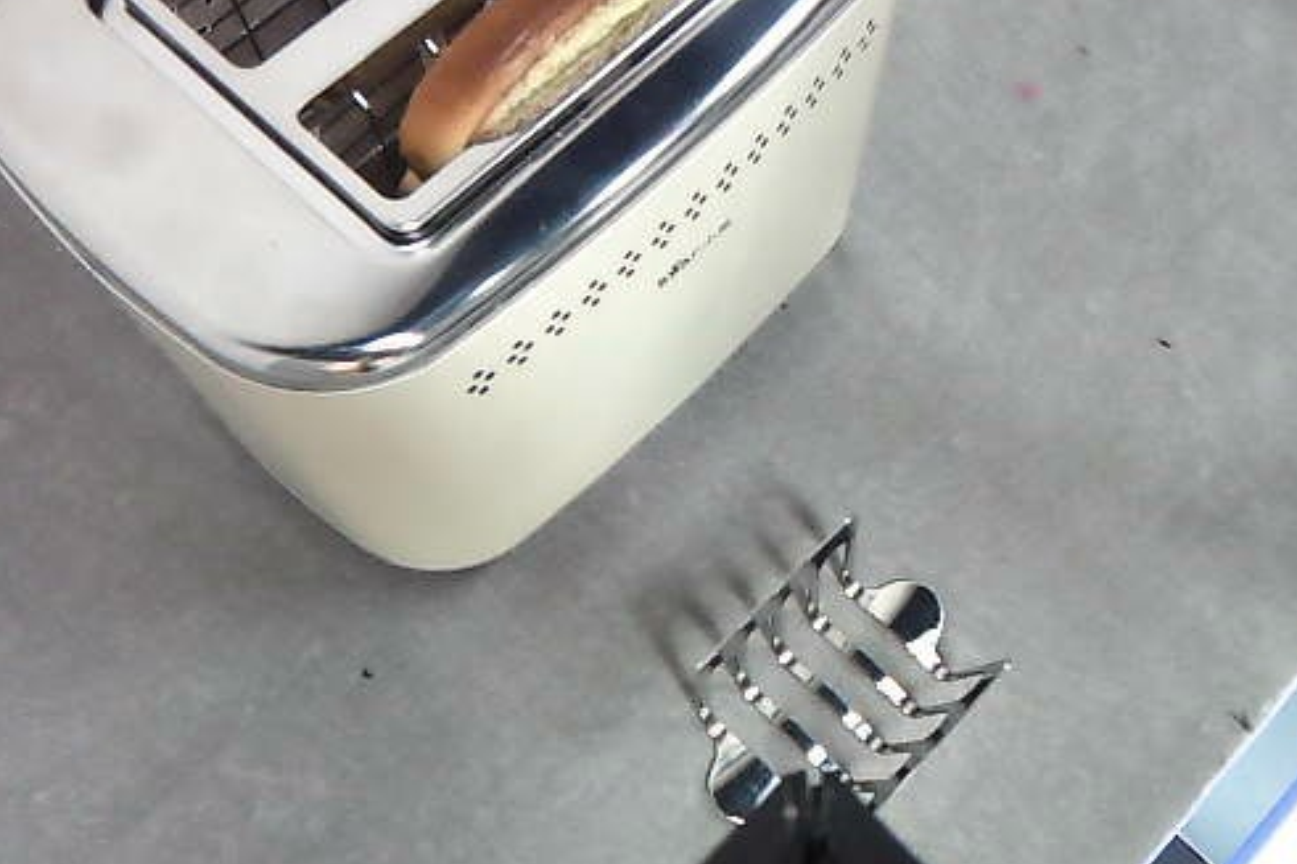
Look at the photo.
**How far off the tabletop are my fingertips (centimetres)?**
31.9

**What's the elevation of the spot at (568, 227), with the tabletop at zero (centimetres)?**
17.9

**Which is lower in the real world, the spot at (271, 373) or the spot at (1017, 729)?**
spot at (1017, 729)

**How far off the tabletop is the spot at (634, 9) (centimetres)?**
18.7

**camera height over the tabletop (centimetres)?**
44.5

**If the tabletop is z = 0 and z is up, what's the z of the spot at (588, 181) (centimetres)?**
18.2

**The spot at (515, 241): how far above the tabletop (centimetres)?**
18.2

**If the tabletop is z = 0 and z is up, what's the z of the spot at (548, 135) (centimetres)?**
18.5

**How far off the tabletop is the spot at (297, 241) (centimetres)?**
18.3

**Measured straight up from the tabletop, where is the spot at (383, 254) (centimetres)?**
18.3

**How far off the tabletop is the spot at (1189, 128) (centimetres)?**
0.0

